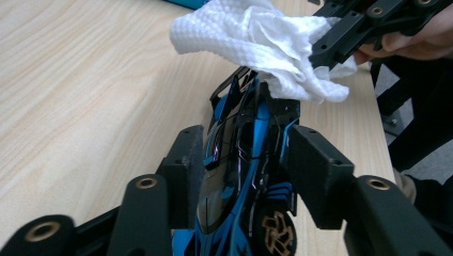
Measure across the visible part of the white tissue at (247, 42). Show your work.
Actual span ≈ 11.5 cm
Edge pixels: (173, 23), (355, 71)
Apparent span = √((355 − 173)² + (71 − 23)²) = 188 px
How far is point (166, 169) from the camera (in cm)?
6.7
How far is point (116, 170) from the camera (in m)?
0.149
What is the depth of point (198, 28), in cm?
12.5
